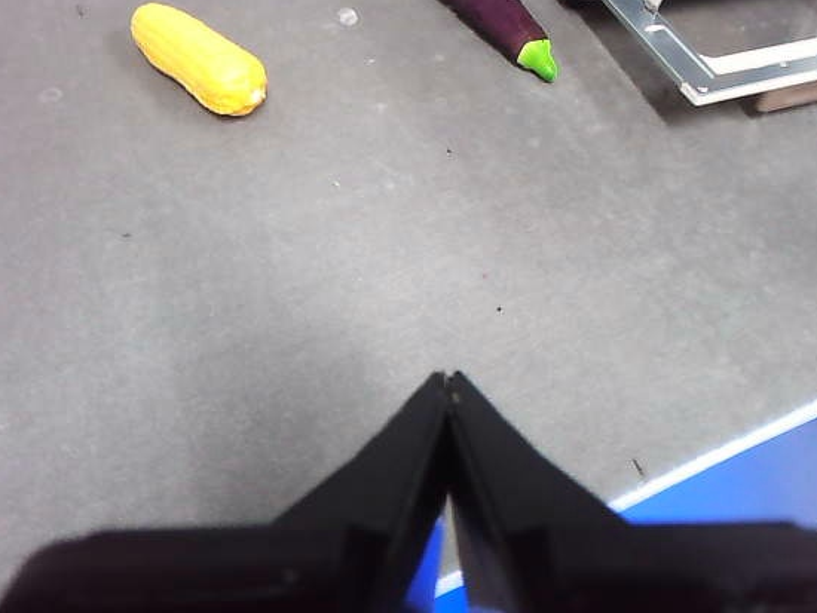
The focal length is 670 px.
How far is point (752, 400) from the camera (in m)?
0.384
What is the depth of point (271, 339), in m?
0.382
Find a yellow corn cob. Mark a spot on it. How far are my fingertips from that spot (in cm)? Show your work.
Where the fingertips would meet: pixel (451, 419), depth ≈ 12.3 cm
Yellow corn cob: pixel (219, 71), depth ≈ 46.0 cm
Forward = object depth - fingertip depth = 46.0 - 12.3 = 33.7 cm
Right of the fingertips ≈ -15.5 cm
Down from the fingertips ≈ -15.6 cm
Total distance = √(forward² + right² + down²) = √(33.7² + (-15.5)² + (-15.6)²) = 40.2 cm
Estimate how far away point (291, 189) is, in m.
0.449
